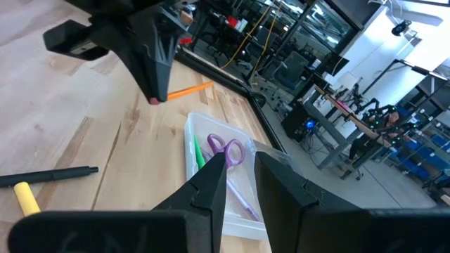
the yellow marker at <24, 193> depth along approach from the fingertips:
0.058 meters
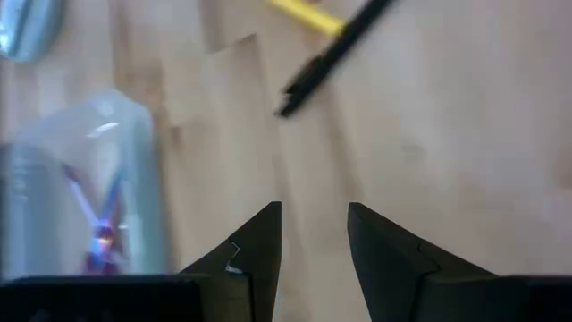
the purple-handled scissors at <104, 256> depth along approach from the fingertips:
0.087 meters
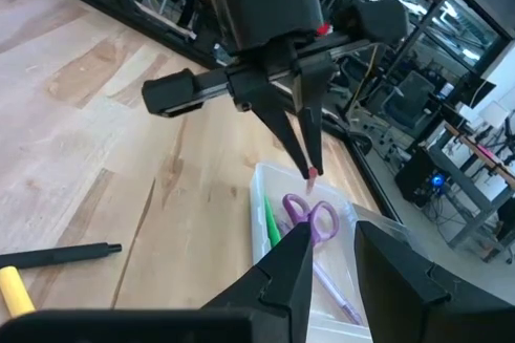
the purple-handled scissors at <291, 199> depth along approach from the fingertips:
0.286 meters
